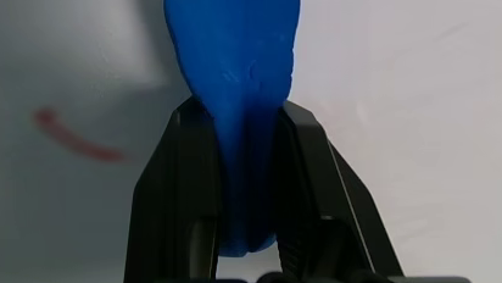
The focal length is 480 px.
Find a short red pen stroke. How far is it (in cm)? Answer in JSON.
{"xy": [45, 117], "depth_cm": 15.6}
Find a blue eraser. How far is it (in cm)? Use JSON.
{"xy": [232, 21], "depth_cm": 11.9}
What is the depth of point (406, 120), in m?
0.146
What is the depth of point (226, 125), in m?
0.114
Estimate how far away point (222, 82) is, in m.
0.116
